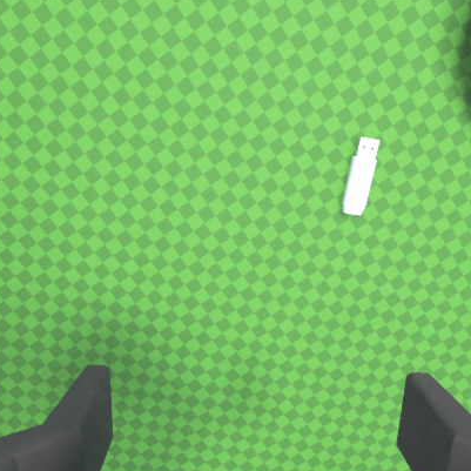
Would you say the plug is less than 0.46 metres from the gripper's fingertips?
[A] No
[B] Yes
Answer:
[B]
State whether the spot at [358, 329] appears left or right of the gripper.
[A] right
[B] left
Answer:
[A]
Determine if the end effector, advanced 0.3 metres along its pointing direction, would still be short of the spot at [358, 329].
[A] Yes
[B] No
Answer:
[B]
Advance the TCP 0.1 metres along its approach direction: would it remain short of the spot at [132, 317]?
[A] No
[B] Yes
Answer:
[B]
